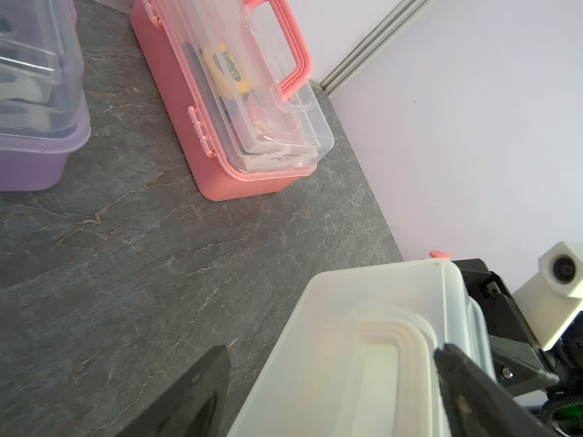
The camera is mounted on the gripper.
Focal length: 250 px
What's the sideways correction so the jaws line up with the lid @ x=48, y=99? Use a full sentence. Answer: I need to move sideways to line up with the lid @ x=48, y=99, and the move is 6 inches to the left.
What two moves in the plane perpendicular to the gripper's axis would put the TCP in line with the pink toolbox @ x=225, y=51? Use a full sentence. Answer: The gripper should go 4 inches to the left and 5 inches up.
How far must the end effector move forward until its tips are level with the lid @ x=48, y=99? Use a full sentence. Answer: To be level with the lid @ x=48, y=99, the gripper must still advance 4 inches.
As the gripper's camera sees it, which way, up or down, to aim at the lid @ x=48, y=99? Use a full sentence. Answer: In the gripper's camera frame, the direction toward the lid @ x=48, y=99 is up.
